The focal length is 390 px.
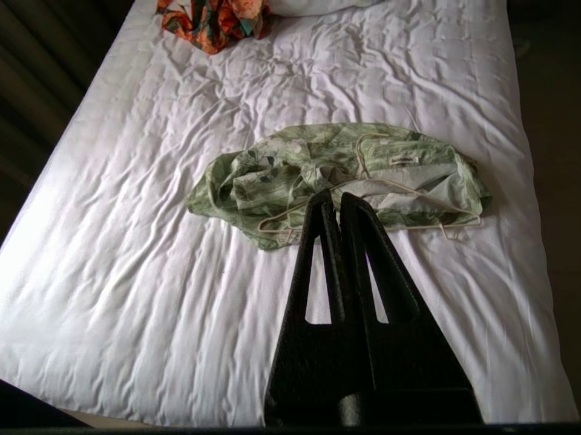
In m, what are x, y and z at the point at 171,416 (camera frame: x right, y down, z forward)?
(-0.200, 0.337, 0.662)

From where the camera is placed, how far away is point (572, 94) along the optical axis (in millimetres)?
1530

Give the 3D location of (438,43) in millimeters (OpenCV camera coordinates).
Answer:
(356, -419, 917)

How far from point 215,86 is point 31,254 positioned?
1.956 feet

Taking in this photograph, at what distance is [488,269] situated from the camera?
636 millimetres

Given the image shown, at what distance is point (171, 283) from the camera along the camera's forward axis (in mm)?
772

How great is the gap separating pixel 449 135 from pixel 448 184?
0.122 m

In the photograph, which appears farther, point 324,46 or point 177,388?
point 324,46

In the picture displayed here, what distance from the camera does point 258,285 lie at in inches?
28.58

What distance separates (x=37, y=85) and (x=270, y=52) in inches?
46.12

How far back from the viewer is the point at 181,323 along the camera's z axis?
72.6cm

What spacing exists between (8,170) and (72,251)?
122.1 cm

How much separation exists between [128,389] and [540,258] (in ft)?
2.483

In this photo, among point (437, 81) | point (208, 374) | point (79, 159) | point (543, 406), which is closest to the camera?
point (543, 406)

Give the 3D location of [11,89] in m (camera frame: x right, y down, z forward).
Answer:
(-1.097, -0.505, 1.575)

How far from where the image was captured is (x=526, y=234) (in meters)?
0.662

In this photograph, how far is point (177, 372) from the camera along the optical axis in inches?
27.02

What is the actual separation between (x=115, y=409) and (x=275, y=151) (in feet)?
1.896

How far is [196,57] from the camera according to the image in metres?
1.134

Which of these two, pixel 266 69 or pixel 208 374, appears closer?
pixel 208 374

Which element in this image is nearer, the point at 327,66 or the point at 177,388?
the point at 177,388

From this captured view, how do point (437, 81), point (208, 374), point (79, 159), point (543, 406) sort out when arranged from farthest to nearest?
point (79, 159) > point (437, 81) > point (208, 374) > point (543, 406)

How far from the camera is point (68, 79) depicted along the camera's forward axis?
178.2cm
